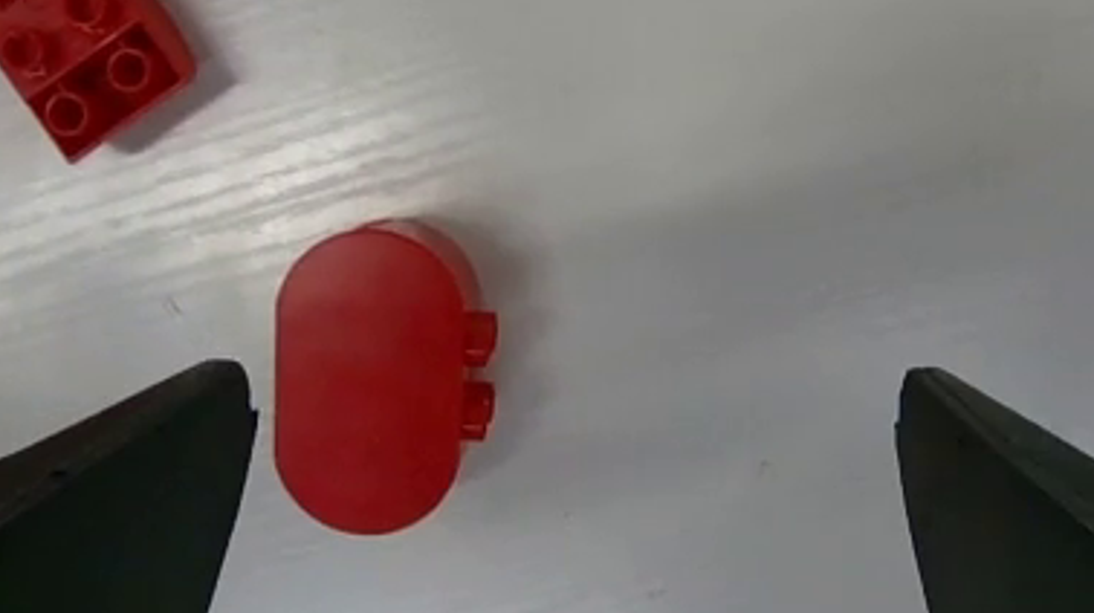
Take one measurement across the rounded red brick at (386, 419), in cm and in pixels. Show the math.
True size ≈ 6.3 cm
Endpoints: (386, 221), (386, 533)
Size in pixels = 533 − 221 = 312 px
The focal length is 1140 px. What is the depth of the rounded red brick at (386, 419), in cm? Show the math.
Depth = focal length × true size / size in pixels = 1140 × 6.3 / 312 = 23.0 cm
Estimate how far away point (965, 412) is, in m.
0.12
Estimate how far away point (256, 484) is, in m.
0.26
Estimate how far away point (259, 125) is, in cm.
25.4
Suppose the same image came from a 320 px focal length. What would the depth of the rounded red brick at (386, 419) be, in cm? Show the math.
Depth = focal length × true size / size in pixels = 320 × 6.3 / 312 = 6.5 cm
